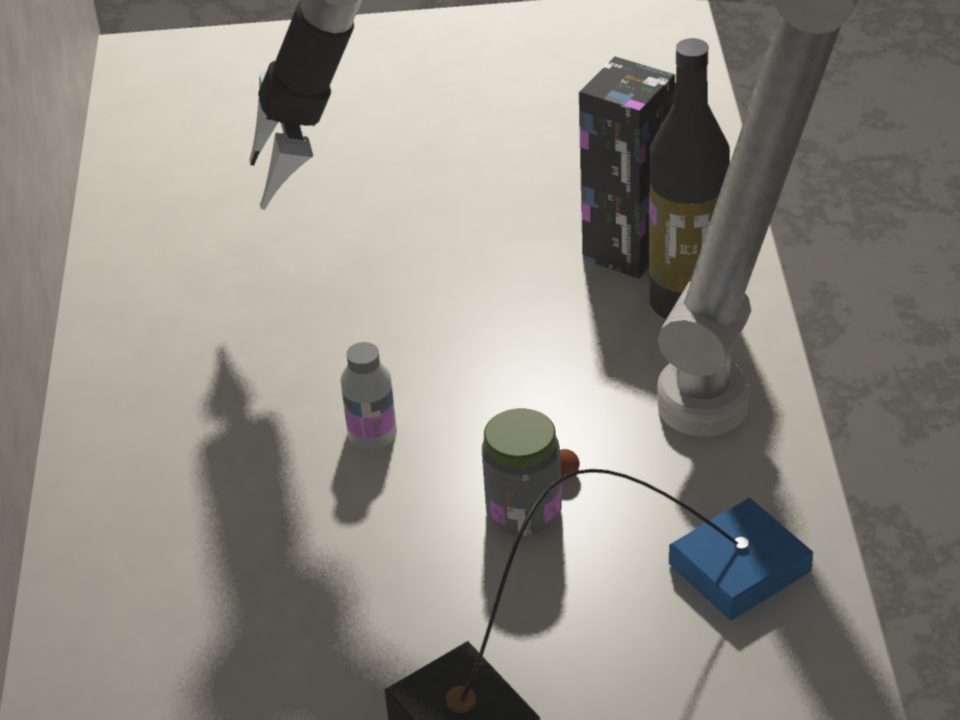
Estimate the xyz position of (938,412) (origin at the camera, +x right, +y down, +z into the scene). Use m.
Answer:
(0.662, 0.076, 2.897)

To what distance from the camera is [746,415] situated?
1.899m

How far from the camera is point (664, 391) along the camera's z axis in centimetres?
187.9

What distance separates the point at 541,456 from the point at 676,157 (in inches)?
13.12

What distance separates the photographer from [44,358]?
197.8 centimetres

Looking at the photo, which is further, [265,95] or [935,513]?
[935,513]

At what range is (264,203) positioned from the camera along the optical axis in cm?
195.5

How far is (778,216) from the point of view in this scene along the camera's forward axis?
3.254 metres

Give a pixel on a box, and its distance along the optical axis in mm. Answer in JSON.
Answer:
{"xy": [620, 161], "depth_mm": 1970}

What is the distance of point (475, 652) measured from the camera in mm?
1644

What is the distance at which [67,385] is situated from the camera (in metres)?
1.981

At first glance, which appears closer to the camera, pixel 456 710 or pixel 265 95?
pixel 456 710

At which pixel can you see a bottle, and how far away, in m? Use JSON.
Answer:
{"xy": [684, 179], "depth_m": 1.883}

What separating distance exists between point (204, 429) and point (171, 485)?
0.078 m

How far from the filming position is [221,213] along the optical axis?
7.140 feet

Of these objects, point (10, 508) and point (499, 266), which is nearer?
point (10, 508)

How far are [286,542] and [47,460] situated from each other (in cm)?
26.4

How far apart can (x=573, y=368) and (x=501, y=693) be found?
442 mm

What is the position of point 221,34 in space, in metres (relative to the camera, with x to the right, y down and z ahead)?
(-0.315, -0.397, 2.443)
